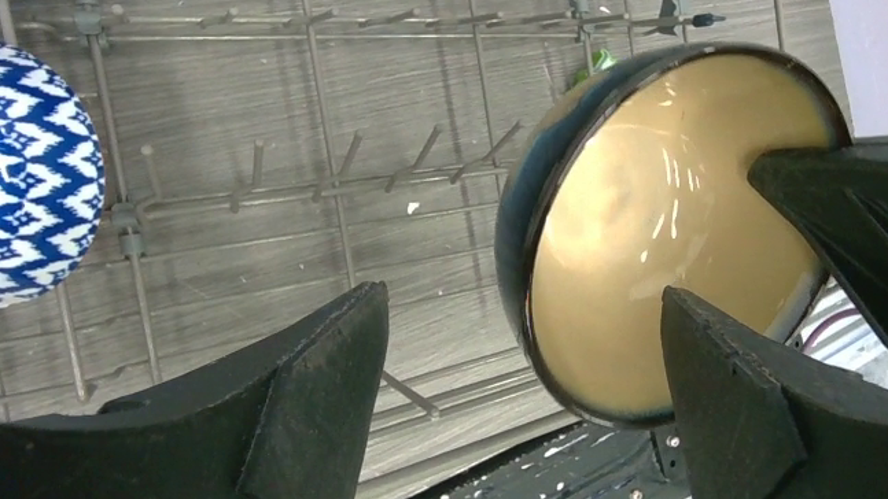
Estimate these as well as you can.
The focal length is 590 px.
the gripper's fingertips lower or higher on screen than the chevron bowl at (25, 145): Lower.
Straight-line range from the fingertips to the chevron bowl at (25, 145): 21 centimeters.
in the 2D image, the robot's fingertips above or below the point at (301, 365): Above.
